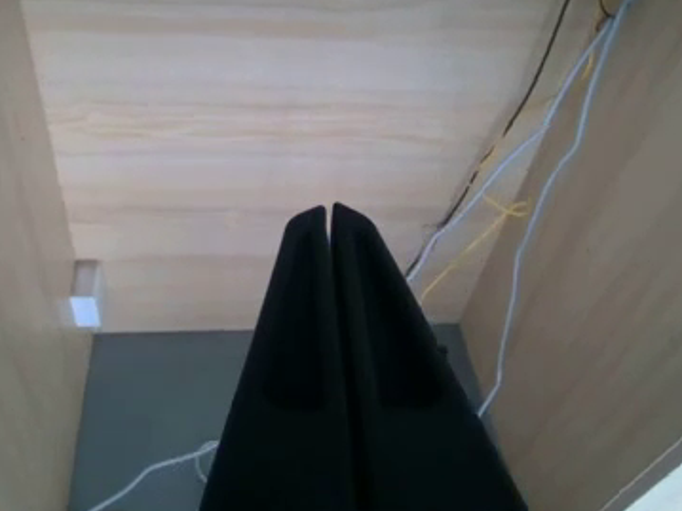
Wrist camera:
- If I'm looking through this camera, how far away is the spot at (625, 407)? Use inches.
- Depth: 32.9 in.
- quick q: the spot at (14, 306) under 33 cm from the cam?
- No
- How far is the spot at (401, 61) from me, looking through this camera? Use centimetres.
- Approximately 86.2 cm.
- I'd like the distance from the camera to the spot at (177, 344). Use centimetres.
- The spot at (177, 344) sits about 116.0 cm away.
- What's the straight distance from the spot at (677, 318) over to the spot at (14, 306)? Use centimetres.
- roughly 74.5 cm
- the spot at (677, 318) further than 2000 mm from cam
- No
